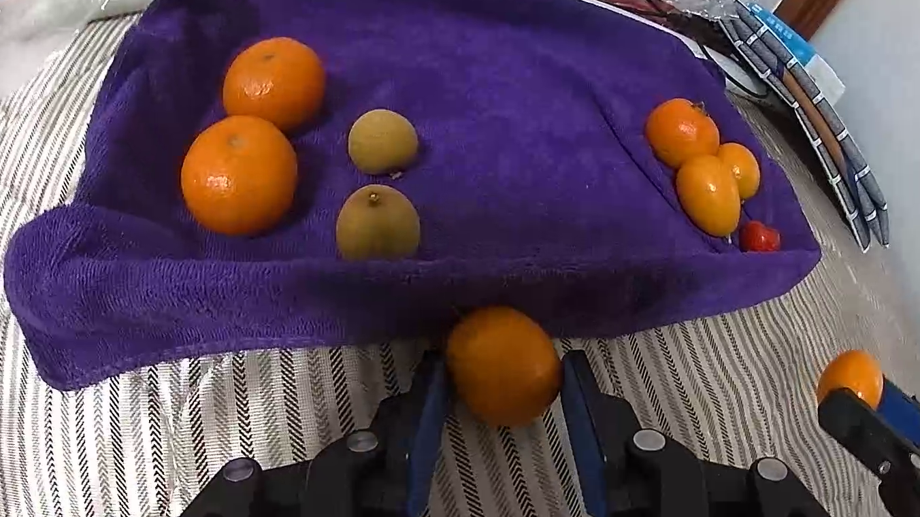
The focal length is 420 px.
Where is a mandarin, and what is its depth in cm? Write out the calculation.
Pixel: (502, 369)
Endpoints: (454, 385), (554, 347)
Size in the image = sqrt((554 - 454)**2 + (385 - 347)**2) = 107 px
True size ~ 3.0 cm
Depth = focal length * true size / size in the image = 420 * 3.0 / 107 = 11.8 cm
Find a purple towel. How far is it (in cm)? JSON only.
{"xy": [510, 69], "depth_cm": 22.0}
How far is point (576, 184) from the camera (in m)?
0.189
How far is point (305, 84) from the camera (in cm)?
13.5
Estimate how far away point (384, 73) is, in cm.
18.4
